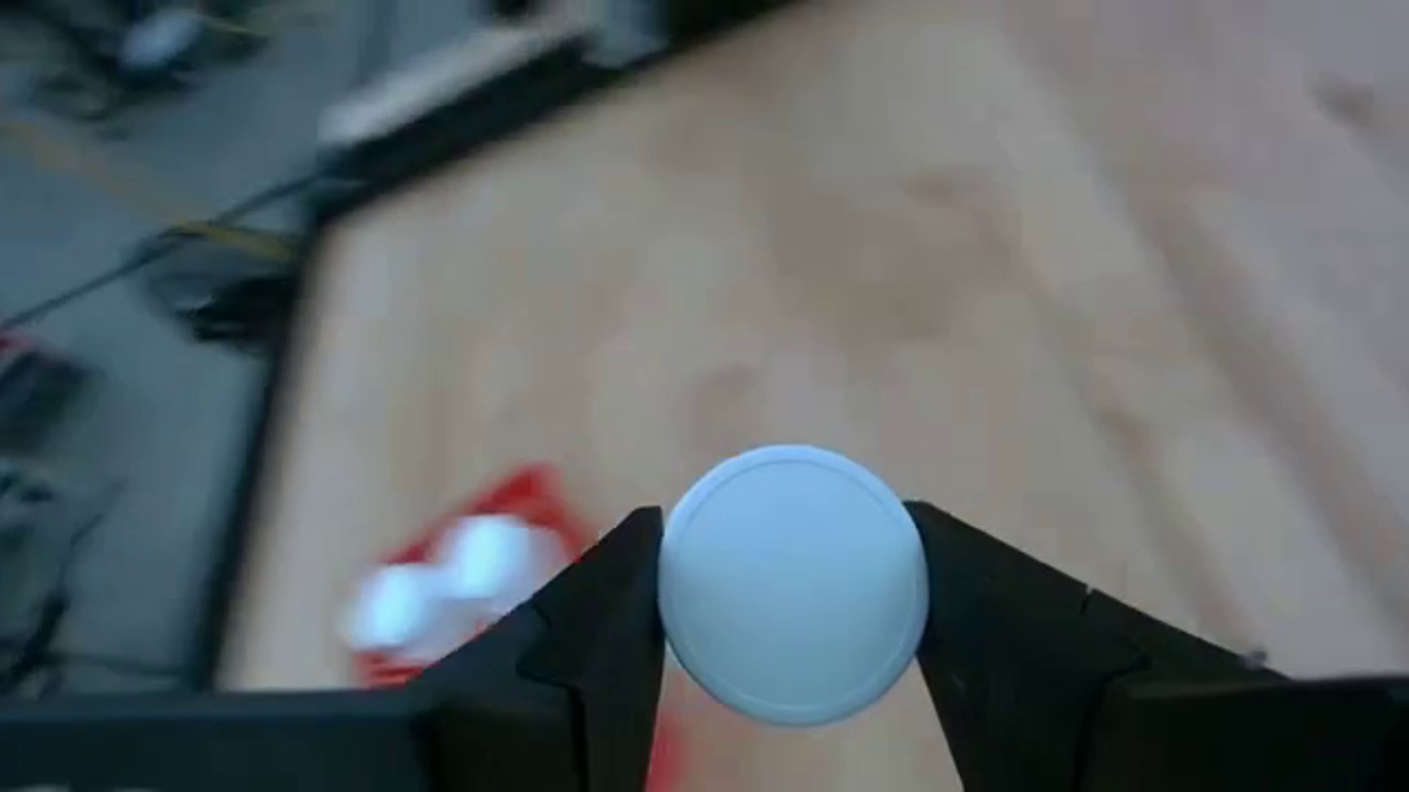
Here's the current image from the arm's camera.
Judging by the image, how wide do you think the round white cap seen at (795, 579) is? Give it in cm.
3.4 centimetres

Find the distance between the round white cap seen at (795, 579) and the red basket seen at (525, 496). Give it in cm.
25.4 centimetres

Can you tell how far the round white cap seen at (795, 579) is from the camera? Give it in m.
0.085 metres

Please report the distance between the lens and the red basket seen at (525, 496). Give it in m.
0.321 metres

